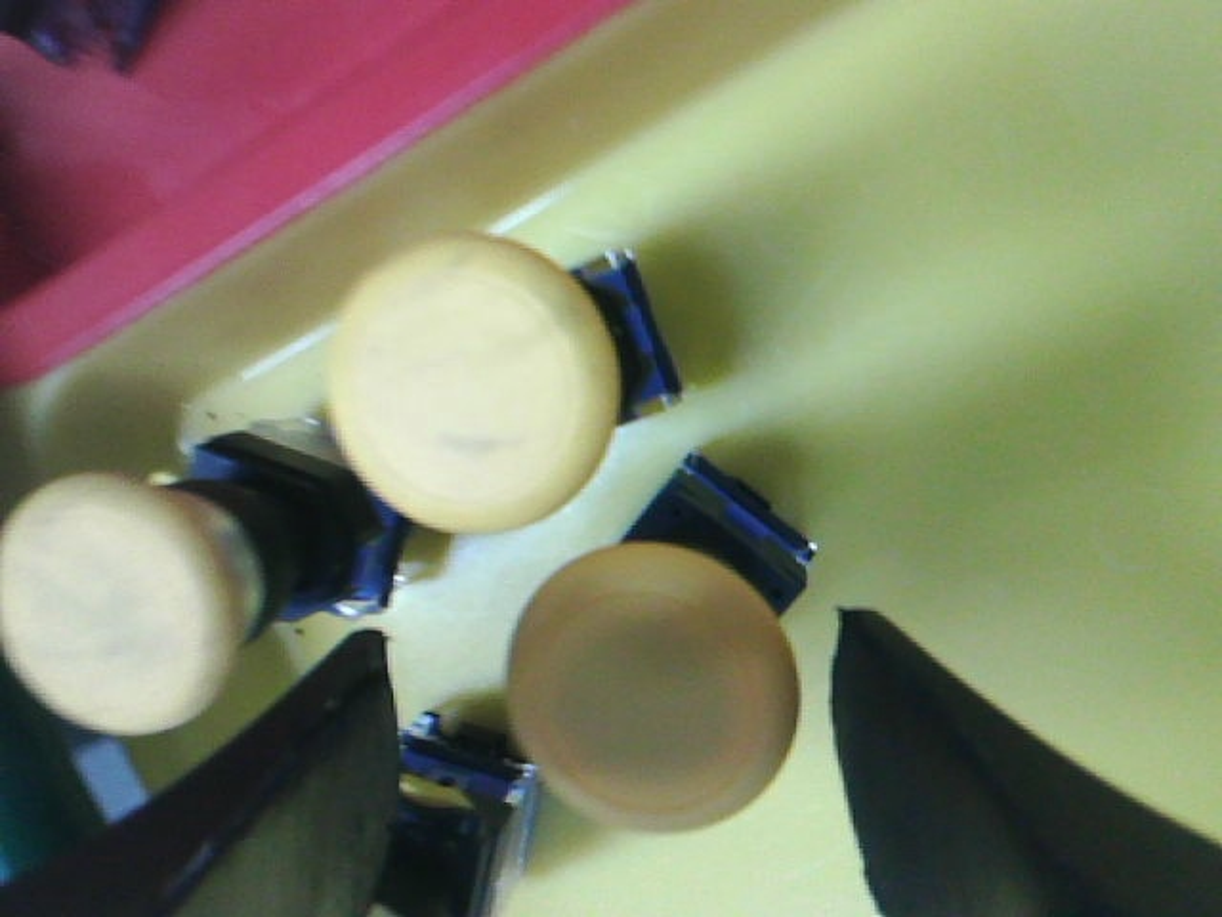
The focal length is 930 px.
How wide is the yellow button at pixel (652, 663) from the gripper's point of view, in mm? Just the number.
39
